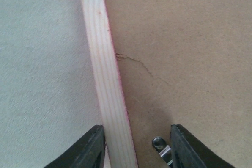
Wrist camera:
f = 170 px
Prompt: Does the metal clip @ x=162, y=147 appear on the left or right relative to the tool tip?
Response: My answer: right.

